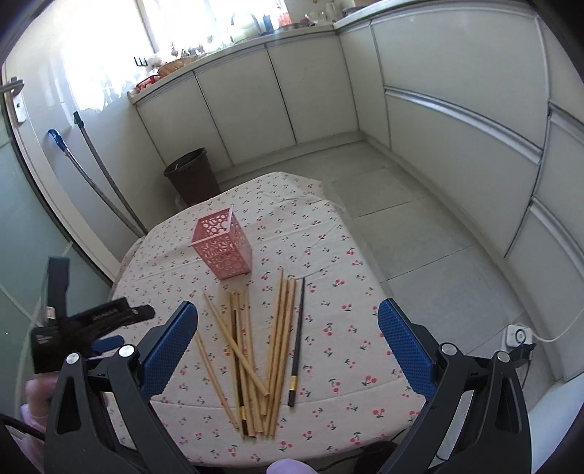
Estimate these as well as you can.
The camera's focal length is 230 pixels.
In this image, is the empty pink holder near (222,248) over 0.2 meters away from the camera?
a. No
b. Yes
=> b.
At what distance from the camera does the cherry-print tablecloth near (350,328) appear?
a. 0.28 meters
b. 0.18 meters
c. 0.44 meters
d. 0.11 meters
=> a.
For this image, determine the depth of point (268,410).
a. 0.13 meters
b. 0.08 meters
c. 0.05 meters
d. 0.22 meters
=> d.
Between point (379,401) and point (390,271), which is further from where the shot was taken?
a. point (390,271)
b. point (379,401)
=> a.
